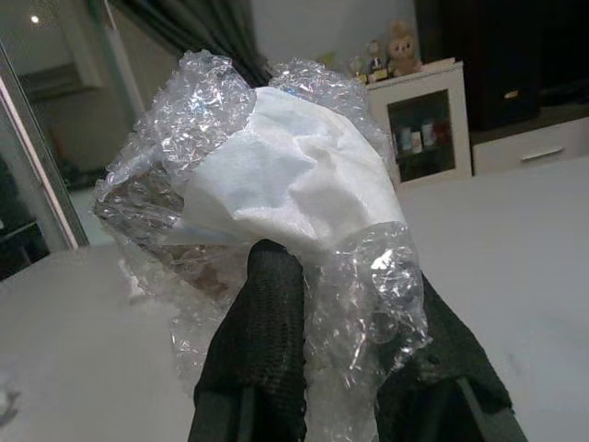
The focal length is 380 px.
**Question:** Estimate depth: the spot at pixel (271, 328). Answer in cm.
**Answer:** 6 centimeters

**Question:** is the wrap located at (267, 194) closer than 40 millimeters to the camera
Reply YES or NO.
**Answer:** NO

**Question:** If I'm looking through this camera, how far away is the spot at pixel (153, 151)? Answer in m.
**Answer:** 0.10 meters

